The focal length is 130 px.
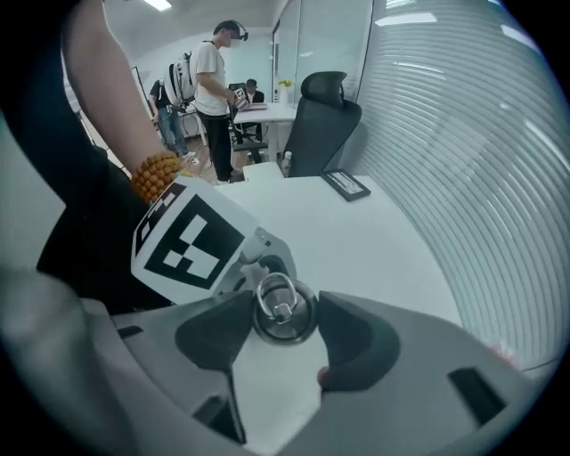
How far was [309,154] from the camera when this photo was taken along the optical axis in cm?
66.5

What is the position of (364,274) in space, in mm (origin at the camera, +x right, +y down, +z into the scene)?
(162, 99, 245)

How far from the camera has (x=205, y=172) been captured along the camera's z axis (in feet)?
5.967

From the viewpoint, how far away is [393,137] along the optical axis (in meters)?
0.356

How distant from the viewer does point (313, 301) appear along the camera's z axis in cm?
9.4

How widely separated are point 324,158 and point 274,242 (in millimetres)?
575

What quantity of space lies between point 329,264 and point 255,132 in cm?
281.6

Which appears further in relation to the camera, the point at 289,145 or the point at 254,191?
the point at 289,145

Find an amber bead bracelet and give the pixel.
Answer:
[156, 173]

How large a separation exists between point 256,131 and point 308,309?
2840 mm

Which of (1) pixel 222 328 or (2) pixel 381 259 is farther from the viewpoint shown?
(2) pixel 381 259

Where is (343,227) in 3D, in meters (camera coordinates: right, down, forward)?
(0.140, 0.002, 0.314)

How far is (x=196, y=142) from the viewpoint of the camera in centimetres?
260.8

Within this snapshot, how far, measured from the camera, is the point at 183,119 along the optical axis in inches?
87.61

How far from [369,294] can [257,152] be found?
99.0 centimetres

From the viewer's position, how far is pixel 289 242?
28.5 centimetres

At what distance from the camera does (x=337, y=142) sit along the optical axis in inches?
19.96

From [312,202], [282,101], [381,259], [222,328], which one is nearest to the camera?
[222,328]
